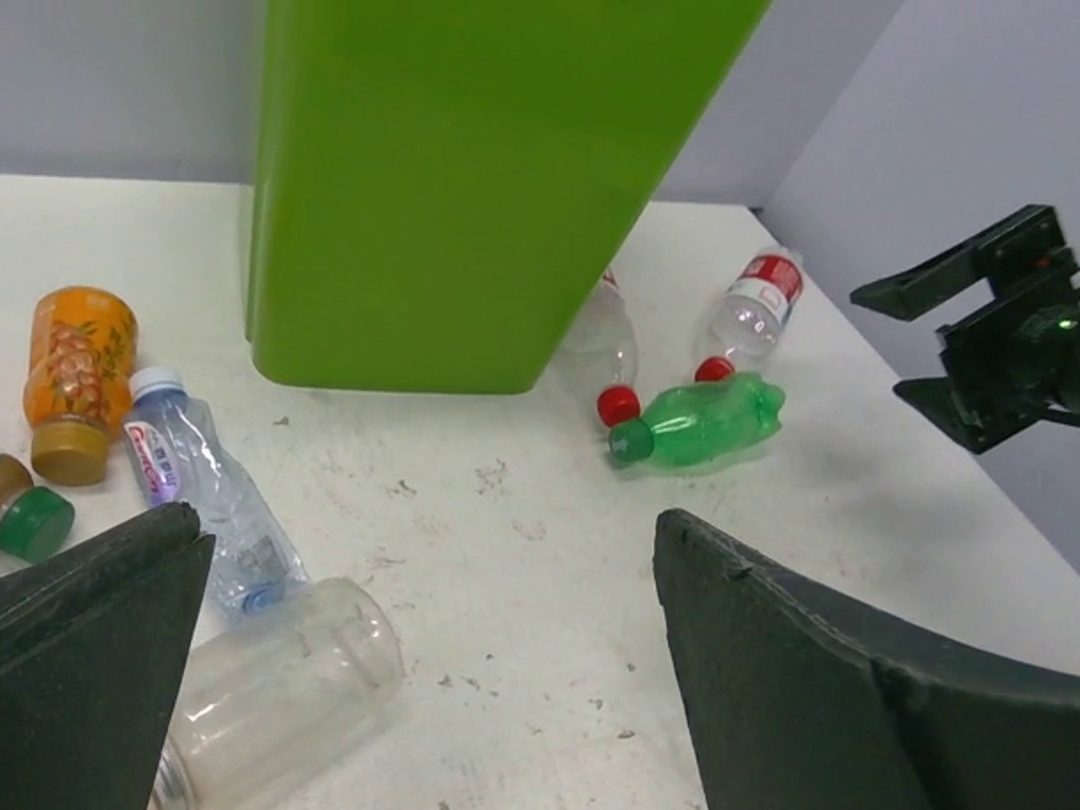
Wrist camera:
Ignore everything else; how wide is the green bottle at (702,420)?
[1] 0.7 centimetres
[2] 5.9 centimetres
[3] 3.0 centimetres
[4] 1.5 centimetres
[2] 5.9 centimetres
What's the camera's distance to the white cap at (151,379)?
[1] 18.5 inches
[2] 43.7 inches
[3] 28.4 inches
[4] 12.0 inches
[1] 18.5 inches
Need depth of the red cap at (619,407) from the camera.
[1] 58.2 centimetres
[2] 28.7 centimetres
[1] 58.2 centimetres
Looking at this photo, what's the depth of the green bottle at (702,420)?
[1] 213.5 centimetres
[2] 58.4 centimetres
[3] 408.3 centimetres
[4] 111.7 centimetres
[2] 58.4 centimetres
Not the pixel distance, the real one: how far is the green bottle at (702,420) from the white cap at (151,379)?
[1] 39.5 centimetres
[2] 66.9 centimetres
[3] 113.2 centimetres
[1] 39.5 centimetres
